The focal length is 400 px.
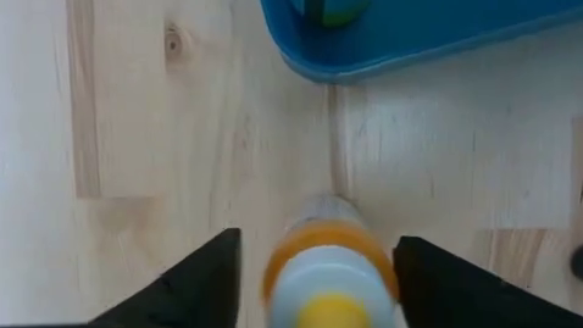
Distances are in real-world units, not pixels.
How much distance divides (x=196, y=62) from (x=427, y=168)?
4.36 inches

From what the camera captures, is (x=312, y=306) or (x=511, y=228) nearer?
(x=312, y=306)

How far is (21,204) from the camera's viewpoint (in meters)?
0.179

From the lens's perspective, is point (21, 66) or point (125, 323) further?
point (21, 66)

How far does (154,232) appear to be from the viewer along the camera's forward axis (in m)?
0.177

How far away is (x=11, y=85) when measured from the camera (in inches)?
6.98

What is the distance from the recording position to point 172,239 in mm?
177

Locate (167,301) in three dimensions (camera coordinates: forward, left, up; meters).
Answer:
(0.063, 0.020, -0.023)

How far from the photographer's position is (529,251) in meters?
0.171

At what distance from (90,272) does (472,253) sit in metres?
0.173

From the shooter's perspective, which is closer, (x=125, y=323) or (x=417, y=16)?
(x=125, y=323)

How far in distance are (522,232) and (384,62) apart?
0.114m

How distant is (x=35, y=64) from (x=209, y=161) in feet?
0.296

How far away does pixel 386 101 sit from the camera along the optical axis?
0.564ft

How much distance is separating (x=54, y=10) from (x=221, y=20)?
7.6cm

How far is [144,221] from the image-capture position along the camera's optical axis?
0.177 metres

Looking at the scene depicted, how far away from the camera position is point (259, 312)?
0.176 m

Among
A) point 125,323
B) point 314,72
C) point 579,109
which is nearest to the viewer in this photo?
point 125,323

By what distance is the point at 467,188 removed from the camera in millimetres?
172

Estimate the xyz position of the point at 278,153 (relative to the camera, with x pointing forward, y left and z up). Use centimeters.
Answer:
(17.4, 0.6, 0.5)

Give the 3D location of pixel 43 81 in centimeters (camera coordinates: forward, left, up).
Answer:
(17.7, 11.2, 3.7)

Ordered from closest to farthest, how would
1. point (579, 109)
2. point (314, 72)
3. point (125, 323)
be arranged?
point (125, 323), point (314, 72), point (579, 109)

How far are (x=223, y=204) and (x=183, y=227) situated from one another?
2.1 centimetres
